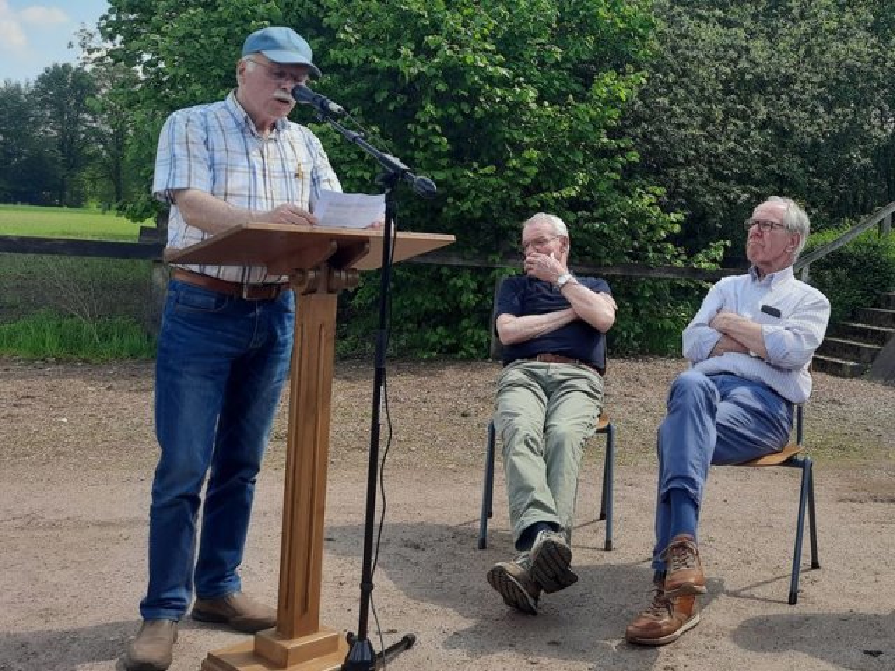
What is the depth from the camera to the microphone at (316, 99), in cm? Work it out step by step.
Edge pixels: (293, 89), (344, 117)
Physical span across the view: about 16.5 cm
Span in the image = sqrt((344 - 293)^2 + (117 - 89)^2) = 58 px
Focal length: about 1010 px
Distance from the camera = focal length * physical span / span in the image = 1010 * 16.5 / 58 = 287.3 cm
